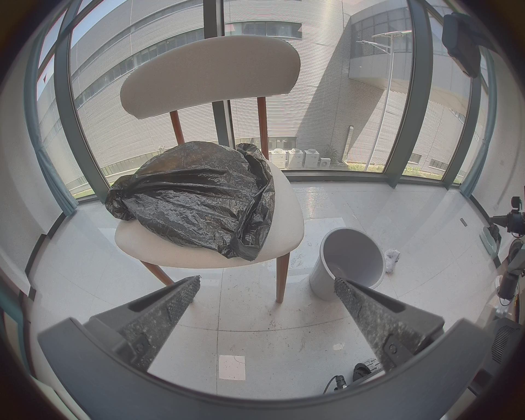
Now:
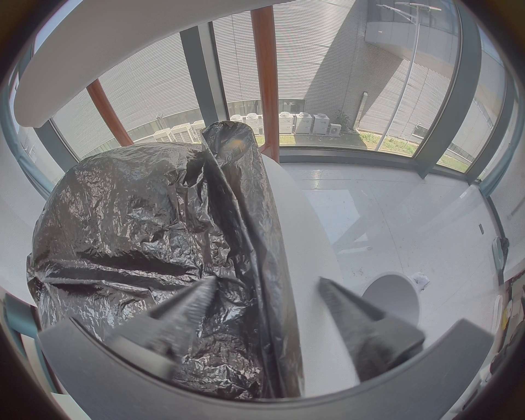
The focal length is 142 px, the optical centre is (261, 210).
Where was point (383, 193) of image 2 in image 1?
[354, 199]
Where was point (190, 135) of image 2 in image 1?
hidden
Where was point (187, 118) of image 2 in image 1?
hidden
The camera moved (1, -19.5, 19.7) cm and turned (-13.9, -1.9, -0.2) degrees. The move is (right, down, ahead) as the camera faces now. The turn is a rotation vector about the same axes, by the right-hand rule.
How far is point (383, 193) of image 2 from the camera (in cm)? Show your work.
In image 1: (354, 199)
Lens distortion: too large to triangulate
Depth ≈ 65.1 cm
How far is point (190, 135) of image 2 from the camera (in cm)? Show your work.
In image 1: hidden, so can't triangulate
Depth ≈ 64.6 cm
